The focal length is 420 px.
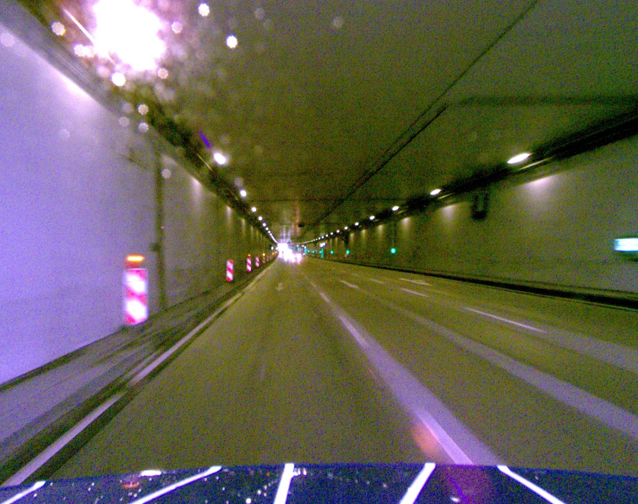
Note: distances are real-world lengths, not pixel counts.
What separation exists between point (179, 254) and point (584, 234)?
12611 millimetres

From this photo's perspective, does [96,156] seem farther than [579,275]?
No

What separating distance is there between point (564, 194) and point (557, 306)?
5878mm

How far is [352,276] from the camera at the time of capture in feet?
80.2

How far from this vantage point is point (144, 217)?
357 inches

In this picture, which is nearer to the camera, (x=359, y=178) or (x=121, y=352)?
(x=121, y=352)

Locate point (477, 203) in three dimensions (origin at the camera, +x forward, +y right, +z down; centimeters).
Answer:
(2053, 744, -231)

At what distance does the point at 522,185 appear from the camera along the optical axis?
17126 mm

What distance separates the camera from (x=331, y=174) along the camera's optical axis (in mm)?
18926

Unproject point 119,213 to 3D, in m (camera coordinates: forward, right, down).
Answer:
(7.67, -3.85, -0.74)

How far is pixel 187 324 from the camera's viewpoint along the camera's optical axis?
915 centimetres

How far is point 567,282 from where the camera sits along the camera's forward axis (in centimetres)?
1425

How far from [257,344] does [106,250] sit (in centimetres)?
319

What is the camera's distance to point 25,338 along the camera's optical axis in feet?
15.7

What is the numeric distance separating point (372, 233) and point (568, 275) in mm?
31450

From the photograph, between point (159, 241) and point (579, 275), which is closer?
point (159, 241)

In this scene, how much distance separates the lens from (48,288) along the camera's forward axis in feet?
17.5

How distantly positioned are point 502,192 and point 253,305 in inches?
479

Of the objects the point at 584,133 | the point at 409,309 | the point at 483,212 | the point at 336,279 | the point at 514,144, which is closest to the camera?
the point at 409,309

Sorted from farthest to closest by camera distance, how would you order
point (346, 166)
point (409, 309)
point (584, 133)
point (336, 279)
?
point (336, 279)
point (346, 166)
point (584, 133)
point (409, 309)

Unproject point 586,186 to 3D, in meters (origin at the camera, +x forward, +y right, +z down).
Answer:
(13.68, 8.26, -2.05)

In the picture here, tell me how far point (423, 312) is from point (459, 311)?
2.79ft

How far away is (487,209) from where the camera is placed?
20038 millimetres
